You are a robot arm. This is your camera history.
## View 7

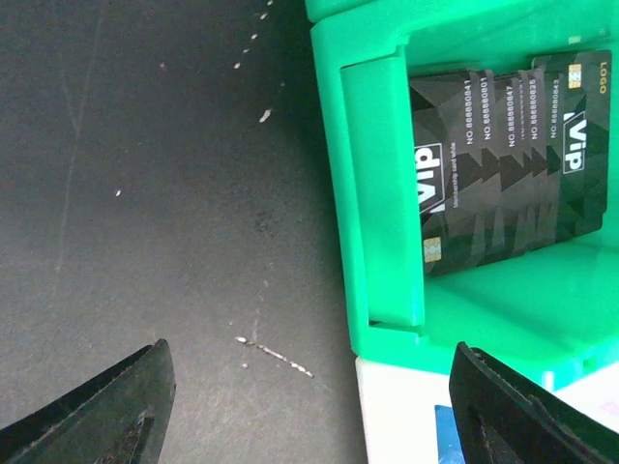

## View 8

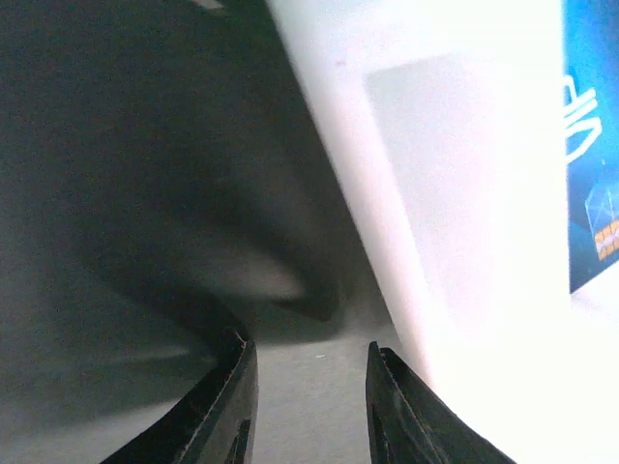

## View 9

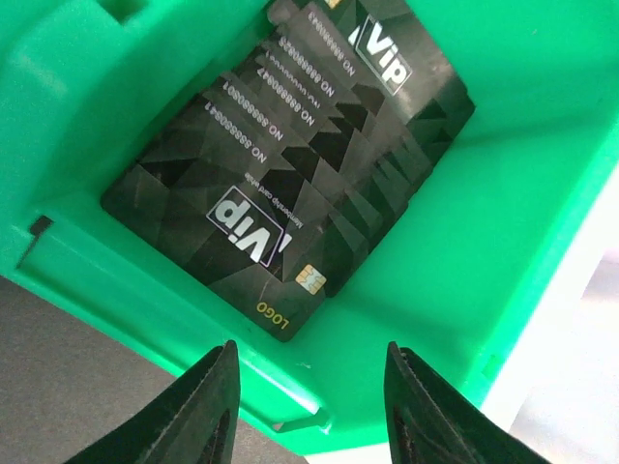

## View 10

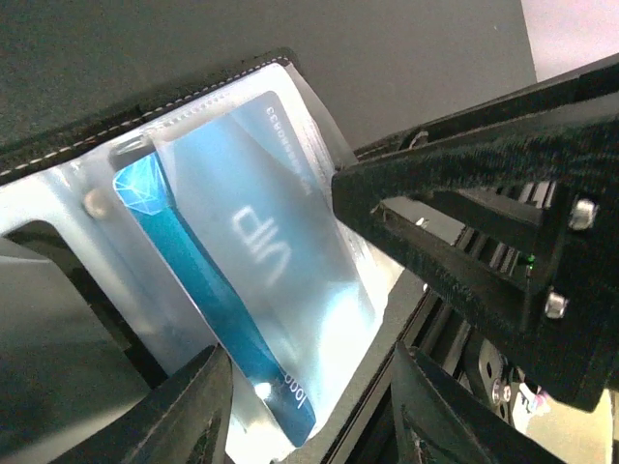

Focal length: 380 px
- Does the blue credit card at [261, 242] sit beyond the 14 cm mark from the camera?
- No.
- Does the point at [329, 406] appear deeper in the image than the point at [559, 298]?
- Yes.
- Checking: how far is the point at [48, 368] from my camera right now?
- About 7.5 cm.
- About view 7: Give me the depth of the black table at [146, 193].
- About 13.9 cm.
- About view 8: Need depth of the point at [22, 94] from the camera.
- About 6.2 cm.
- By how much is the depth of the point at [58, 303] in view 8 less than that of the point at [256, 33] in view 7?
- 6.7 cm.
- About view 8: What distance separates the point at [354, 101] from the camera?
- About 8.2 cm.
